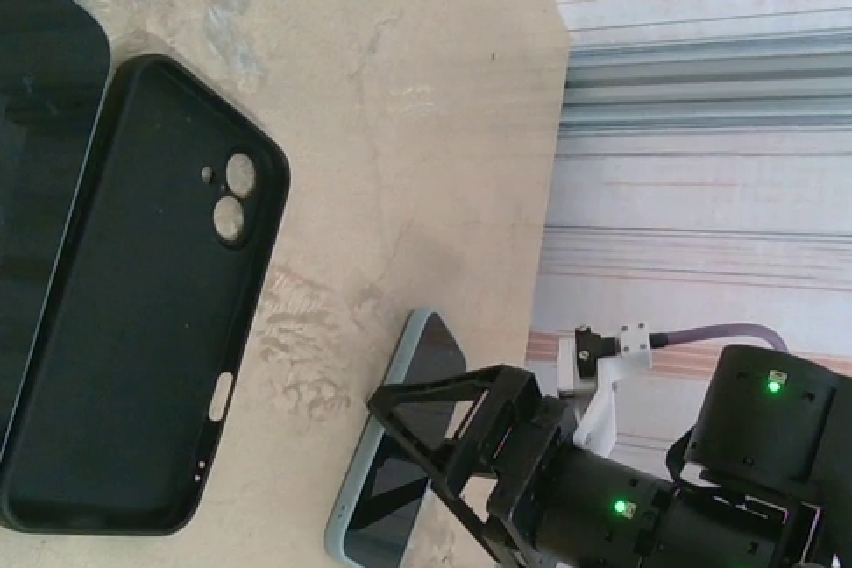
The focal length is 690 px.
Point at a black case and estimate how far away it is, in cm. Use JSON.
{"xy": [113, 437], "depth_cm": 21.8}
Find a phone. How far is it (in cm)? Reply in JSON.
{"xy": [381, 495], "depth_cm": 36.6}
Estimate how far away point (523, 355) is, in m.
0.583
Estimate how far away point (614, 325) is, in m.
0.638
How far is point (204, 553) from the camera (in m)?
0.264
